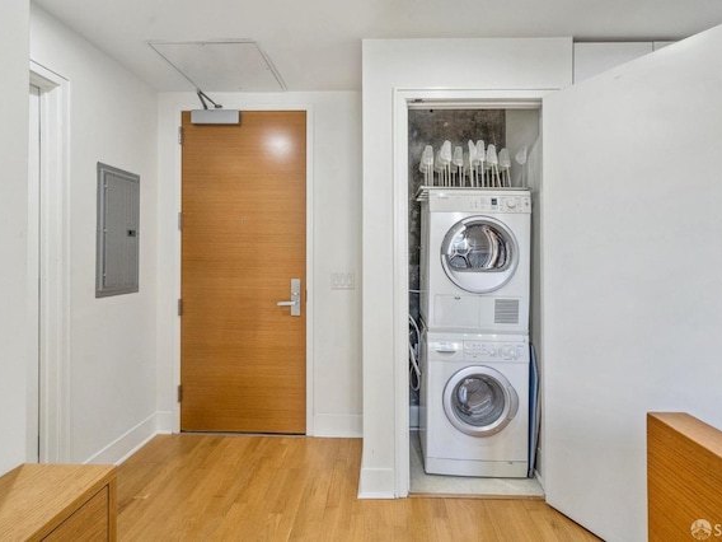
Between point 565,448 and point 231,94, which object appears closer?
point 565,448

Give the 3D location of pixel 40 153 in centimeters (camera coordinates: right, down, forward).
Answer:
(-167, -61, 200)

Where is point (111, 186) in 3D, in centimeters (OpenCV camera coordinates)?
(-153, -52, 235)

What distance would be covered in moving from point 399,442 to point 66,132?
2.45m

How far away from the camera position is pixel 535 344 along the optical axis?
2252mm

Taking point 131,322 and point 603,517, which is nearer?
point 603,517

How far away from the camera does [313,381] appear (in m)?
2.80

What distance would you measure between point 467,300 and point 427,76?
130 cm

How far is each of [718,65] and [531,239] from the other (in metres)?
1.11

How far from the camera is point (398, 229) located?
2.10 m

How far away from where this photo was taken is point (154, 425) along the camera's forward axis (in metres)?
2.82

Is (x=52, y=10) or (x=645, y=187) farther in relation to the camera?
(x=52, y=10)

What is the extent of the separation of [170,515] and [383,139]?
225 centimetres

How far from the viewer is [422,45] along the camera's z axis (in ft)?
6.86

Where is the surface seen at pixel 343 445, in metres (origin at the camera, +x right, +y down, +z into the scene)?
(-0.12, 1.23, 2.65)

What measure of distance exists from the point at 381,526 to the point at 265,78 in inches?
110

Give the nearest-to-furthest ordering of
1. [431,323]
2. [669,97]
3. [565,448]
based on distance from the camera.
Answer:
[669,97] < [565,448] < [431,323]

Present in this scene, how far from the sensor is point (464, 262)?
2.34 metres

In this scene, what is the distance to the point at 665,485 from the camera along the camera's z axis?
1.06 m

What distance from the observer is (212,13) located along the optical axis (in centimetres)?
192

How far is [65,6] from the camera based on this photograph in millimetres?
1886

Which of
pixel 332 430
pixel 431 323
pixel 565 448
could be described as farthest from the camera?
pixel 332 430

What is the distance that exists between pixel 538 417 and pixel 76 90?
3.21m
